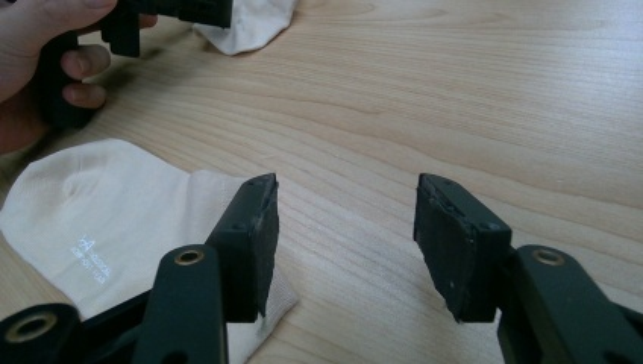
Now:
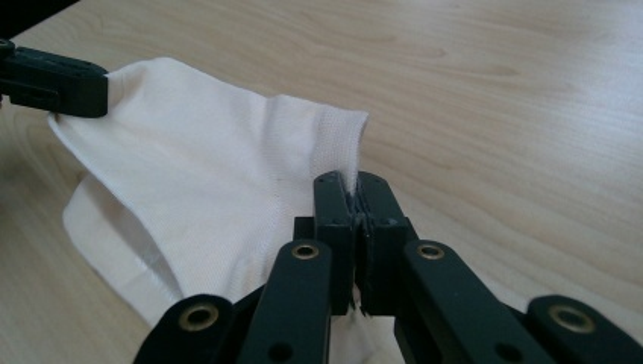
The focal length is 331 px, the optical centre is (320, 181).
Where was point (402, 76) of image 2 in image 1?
[333, 36]
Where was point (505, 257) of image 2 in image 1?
hidden
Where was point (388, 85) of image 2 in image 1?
[319, 46]
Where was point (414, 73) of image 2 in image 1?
[345, 31]
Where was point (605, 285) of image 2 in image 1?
[533, 199]
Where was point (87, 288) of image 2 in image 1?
[25, 284]
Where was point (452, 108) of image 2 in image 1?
[381, 56]
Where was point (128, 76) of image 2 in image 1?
moved
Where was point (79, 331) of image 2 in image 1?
hidden
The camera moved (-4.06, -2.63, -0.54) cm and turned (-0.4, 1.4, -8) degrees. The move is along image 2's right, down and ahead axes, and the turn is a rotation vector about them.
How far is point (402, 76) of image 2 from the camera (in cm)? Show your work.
In image 1: (333, 36)
Lens distortion: small
Without the rotation = (333, 36) rotated by (0.4, -1.4, 8) degrees = (345, 36)
Shift in x = 345 - 402 = -57 px
Pixels from centre = 345 - 320 = 25 px
Depth = (focal length * move right - pixels from centre * move ahead) / shift = (331 * (-4.06) - 25 * (-0.54)) / (-57) = (-1343.86 - (-13.5)) / (-57) = -1330.36 / (-57) = 23.3 cm
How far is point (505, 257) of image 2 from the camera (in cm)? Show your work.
In image 1: hidden, so can't triangulate
Estimated depth: about 15.1 cm
